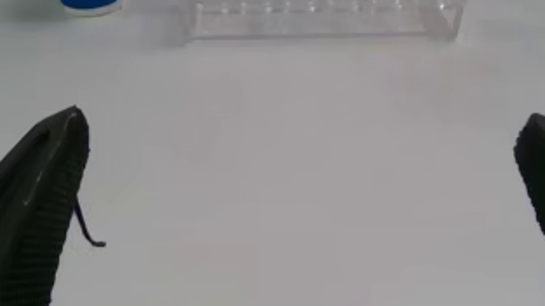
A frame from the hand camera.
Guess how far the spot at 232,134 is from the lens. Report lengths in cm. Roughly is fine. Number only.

39

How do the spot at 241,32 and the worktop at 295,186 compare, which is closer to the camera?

worktop at 295,186

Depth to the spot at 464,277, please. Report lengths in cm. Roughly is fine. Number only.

30

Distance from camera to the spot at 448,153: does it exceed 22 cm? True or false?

true

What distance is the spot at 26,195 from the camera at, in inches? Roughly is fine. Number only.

4

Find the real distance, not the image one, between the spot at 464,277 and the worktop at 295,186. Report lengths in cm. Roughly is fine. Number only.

11

